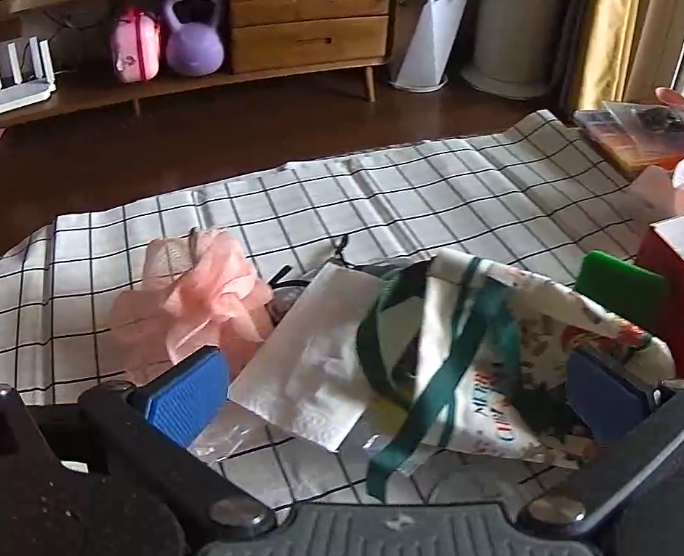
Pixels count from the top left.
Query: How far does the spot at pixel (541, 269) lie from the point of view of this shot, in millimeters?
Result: 481
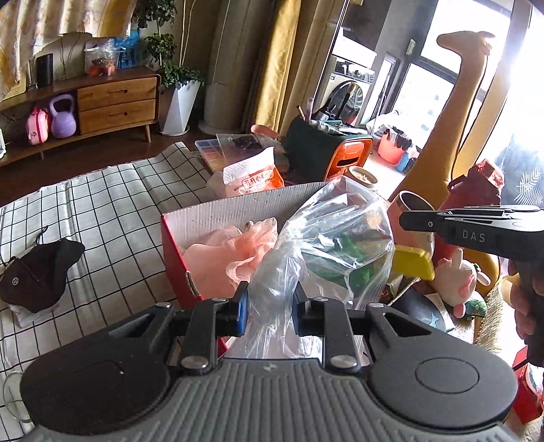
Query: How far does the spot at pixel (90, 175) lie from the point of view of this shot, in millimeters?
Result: 444
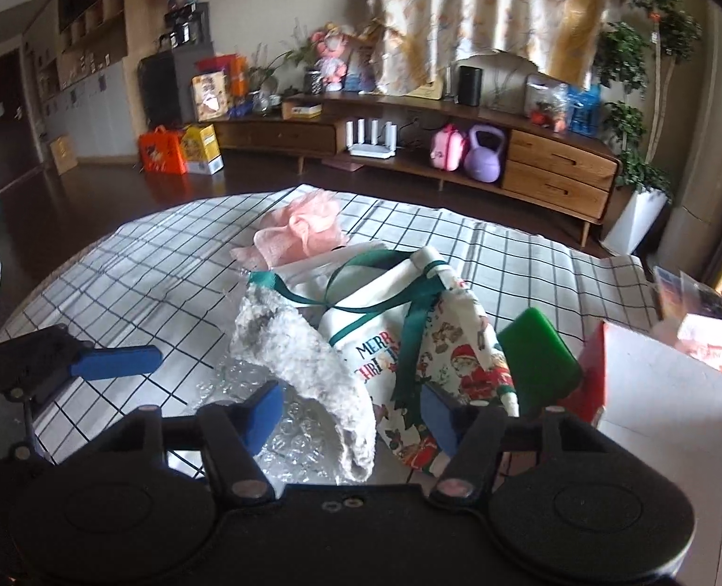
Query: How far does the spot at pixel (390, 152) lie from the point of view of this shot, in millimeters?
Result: 1702
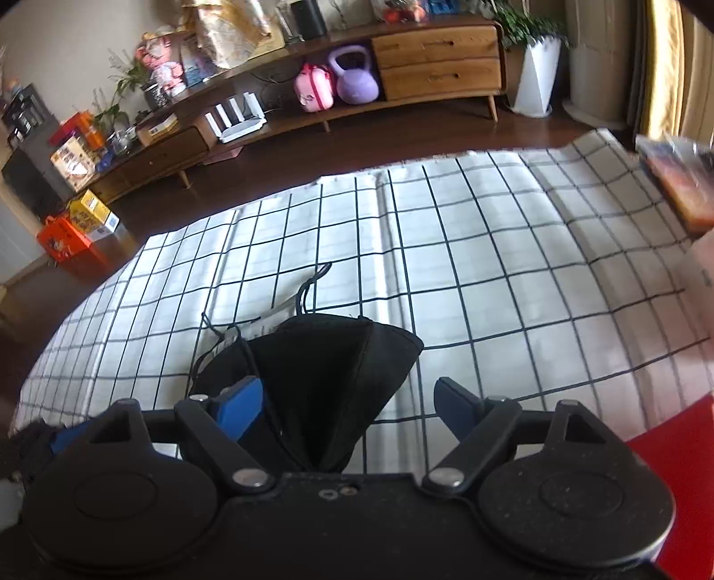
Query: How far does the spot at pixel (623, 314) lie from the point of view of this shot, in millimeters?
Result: 181
